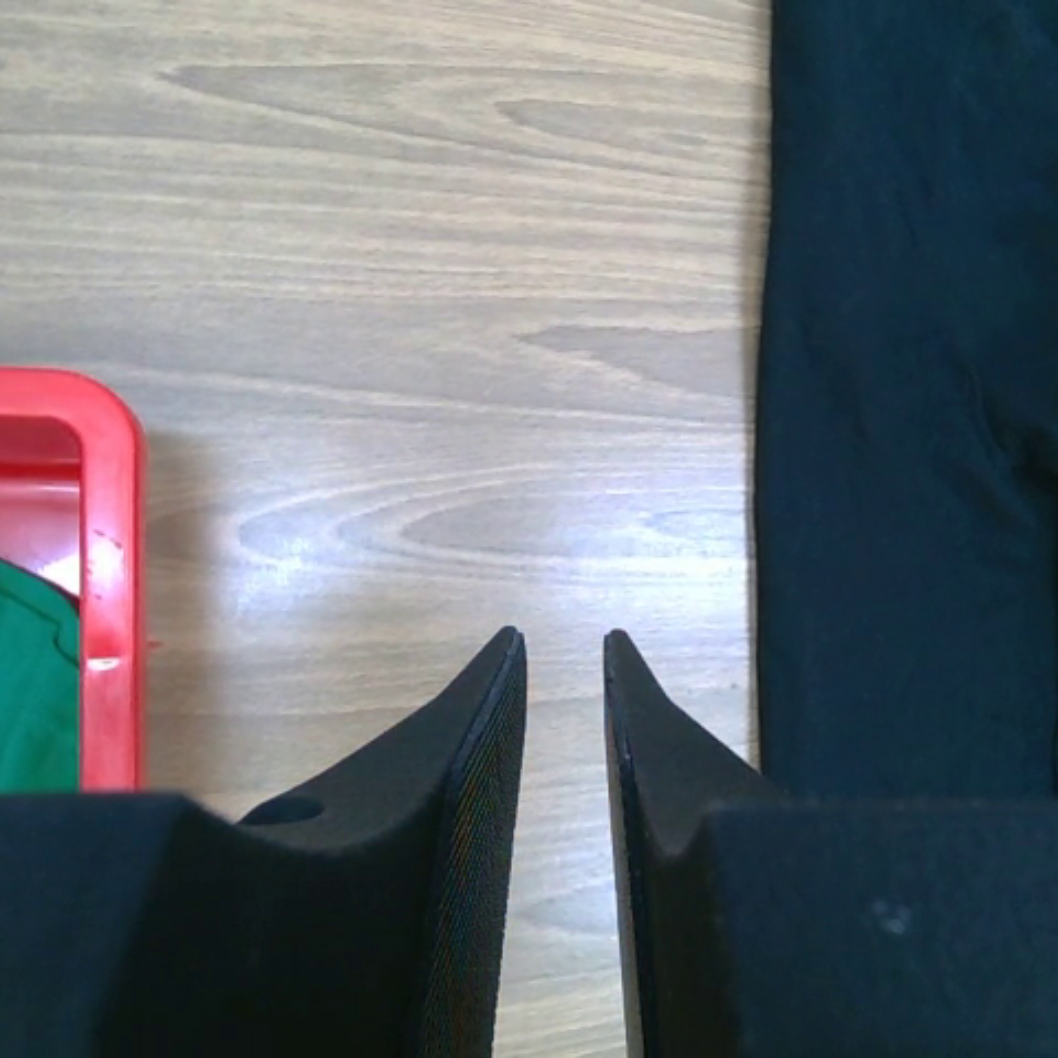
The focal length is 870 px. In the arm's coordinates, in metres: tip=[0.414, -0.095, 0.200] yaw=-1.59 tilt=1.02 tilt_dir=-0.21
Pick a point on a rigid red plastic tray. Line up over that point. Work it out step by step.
Rigid red plastic tray: at (14, 463)
Spot straight below the gripper: (436, 645)
Offset right in the picture: about -0.137 m
Offset up in the picture: about 0.057 m
Picture right, in the arm's axes = (cos(yaw), sin(yaw)) = (cos(-1.59), sin(-1.59)) = (-0.019, -1.000)
Picture up, in the arm's axes = (-sin(yaw), cos(yaw)) = (1.000, -0.019)
Move = offset right * picture right + offset up * picture up = -0.137 * (-0.019, -1.000) + 0.057 * (1.000, -0.019) = (0.060, 0.136) m
Target = tip + move = (0.414, -0.095) + (0.060, 0.136) = (0.474, 0.041) m
Distance to move = sqrt(0.060^2 + 0.136^2) = 0.149 m
Lined up before the move (within 0.02 m)? 0.149 >= 0.02, so no
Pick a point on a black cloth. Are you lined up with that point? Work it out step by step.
Black cloth: at (990, 574)
Spot straight below the gripper: (436, 645)
Offset right in the picture: about 0.244 m
Offset up in the picture: about 0.031 m
Picture right, in the arm's axes = (cos(yaw), sin(yaw)) = (cos(-1.59), sin(-1.59)) = (-0.019, -1.000)
Picture up, in the arm's axes = (-sin(yaw), cos(yaw)) = (1.000, -0.019)
Move = offset right * picture right + offset up * picture up = 0.244 * (-0.019, -1.000) + 0.031 * (1.000, -0.019) = (0.026, -0.245) m
Target = tip + move = (0.414, -0.095) + (0.026, -0.245) = (0.440, -0.340) m
Distance to move = sqrt(0.026^2 + (-0.245)^2) = 0.246 m
Lined up (within 0.02 m)? 0.246 >= 0.02, so no
